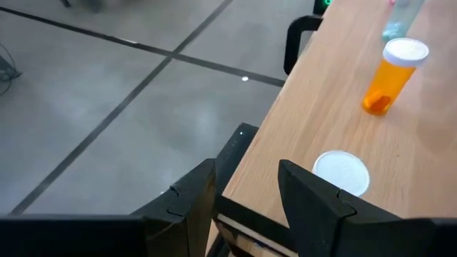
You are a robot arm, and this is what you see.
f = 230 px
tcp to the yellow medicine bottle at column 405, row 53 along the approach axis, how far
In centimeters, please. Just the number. 7.2
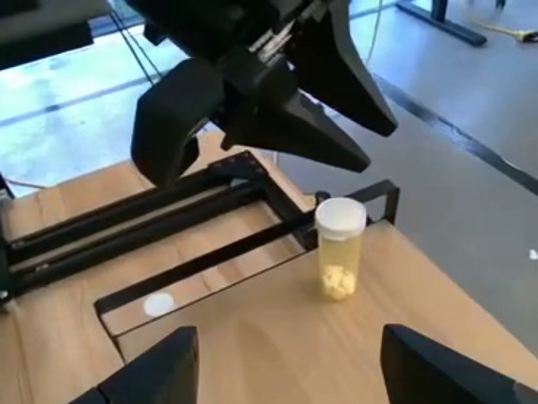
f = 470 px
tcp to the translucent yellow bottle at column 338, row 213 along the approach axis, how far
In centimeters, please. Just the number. 16.0
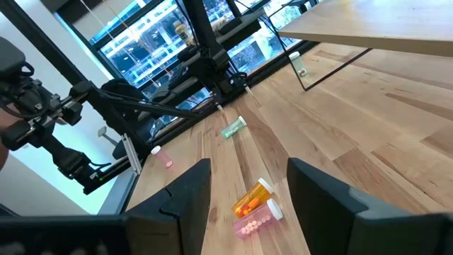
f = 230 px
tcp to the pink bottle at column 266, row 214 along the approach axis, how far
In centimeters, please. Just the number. 14.8
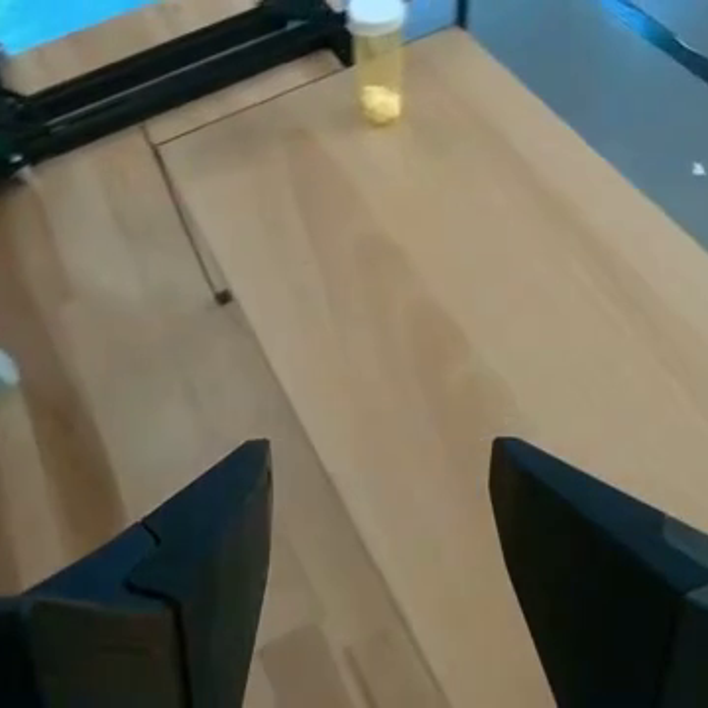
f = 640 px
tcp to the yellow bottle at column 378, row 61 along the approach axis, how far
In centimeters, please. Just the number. 25.2
